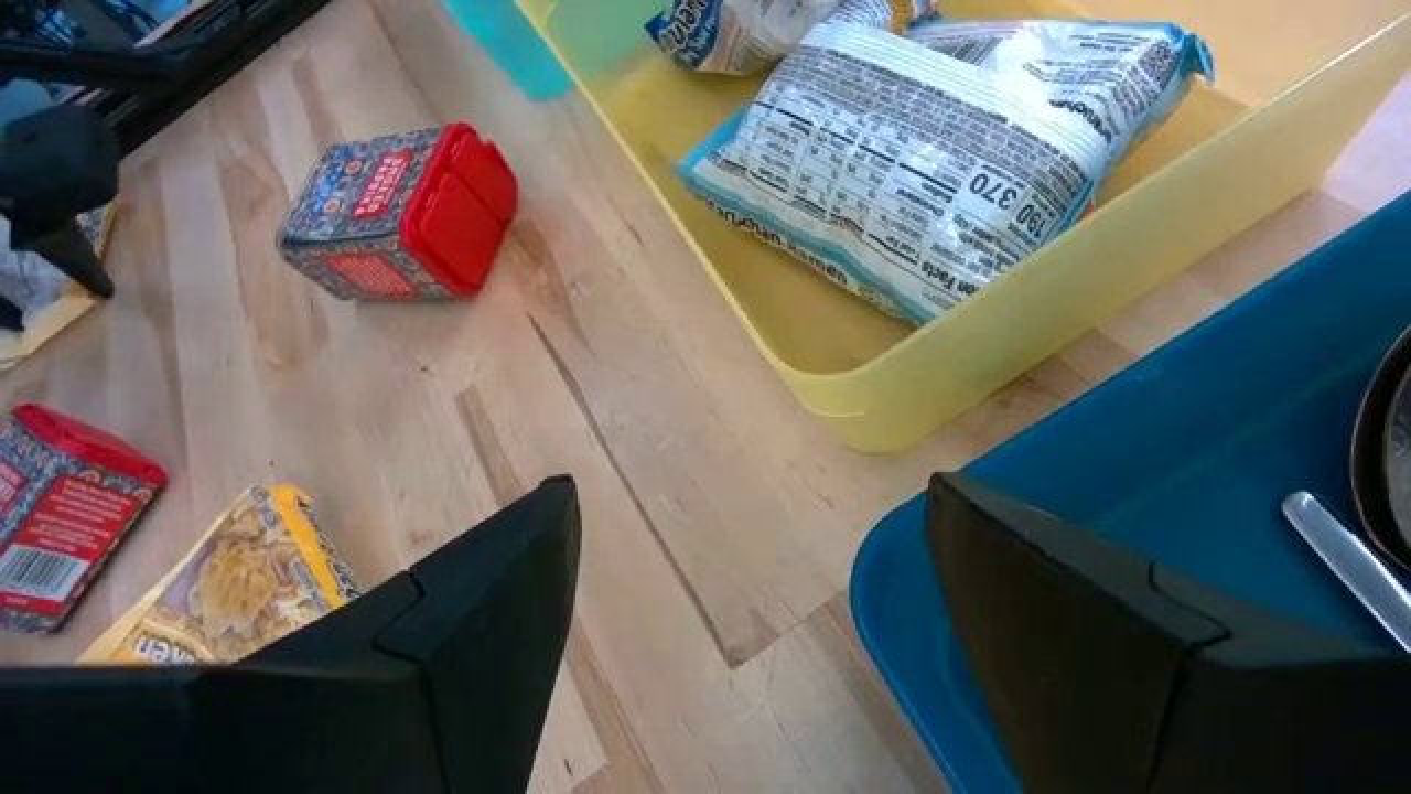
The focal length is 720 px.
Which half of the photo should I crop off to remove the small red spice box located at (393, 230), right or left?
left

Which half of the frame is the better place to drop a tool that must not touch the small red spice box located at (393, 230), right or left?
right

